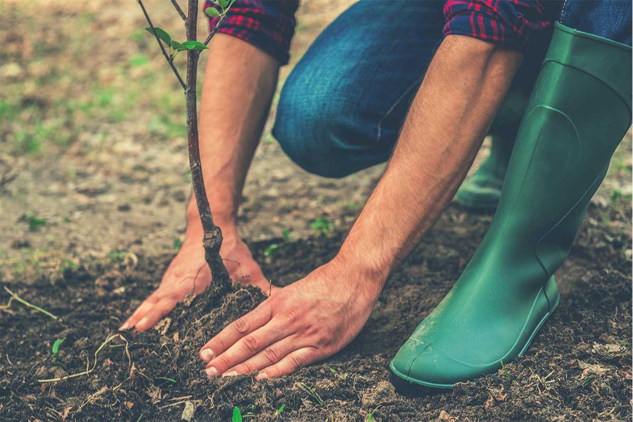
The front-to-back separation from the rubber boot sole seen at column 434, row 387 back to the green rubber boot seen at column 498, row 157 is 40.7 cm.
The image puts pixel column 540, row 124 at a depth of 81.1 cm.
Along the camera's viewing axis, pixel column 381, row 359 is 84.6 cm out.
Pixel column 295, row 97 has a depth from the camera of 103.8 cm.
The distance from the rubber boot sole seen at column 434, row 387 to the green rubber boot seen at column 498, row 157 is 48.1 cm.
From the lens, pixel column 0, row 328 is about 96.0 cm away.
